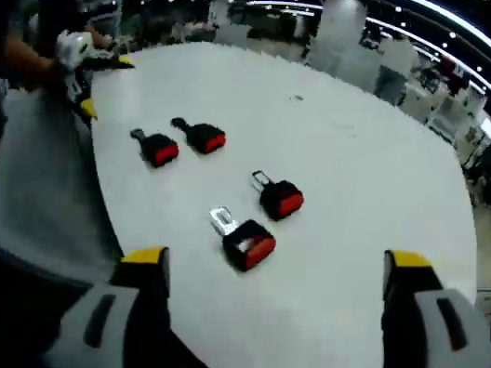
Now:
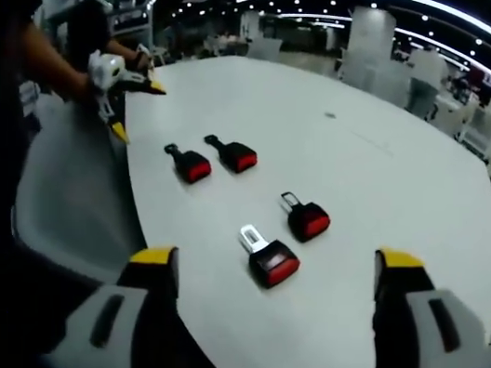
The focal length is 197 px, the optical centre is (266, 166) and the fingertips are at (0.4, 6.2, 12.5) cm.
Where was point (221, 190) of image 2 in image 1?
[189, 172]
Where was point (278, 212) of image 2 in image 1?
[249, 191]
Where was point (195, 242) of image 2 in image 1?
[164, 227]
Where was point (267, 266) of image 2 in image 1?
[243, 248]
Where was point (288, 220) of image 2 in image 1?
[260, 199]
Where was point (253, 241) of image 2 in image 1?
[225, 222]
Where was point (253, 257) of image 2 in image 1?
[227, 240]
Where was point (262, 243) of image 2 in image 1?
[235, 224]
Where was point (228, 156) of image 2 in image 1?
[195, 138]
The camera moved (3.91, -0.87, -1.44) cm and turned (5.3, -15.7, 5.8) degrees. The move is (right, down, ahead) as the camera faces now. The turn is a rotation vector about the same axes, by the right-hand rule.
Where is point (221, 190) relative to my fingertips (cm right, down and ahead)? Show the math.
Match in image 1: (189, 172)
Lens distortion: too large to triangulate
Depth by eye ≈ 32.5 cm
Right of the camera ≈ -7.6 cm
Down from the camera ≈ 4.0 cm
From the fingertips = (right, down, depth) - fingertips = (-7.6, 4.0, 32.5) - (0.4, 6.2, 12.5) = (-8.0, -2.2, 20.0) cm
Between the fingers? no
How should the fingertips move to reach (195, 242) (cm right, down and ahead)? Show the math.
Match in image 1: (164, 227)
Lens distortion: too large to triangulate
Depth by eye ≈ 24.3 cm
Right of the camera ≈ -9.7 cm
Down from the camera ≈ 10.4 cm
From the fingertips = (right, down, depth) - fingertips = (-9.7, 10.4, 24.3) - (0.4, 6.2, 12.5) = (-10.1, 4.2, 11.8) cm
Between the fingers? no
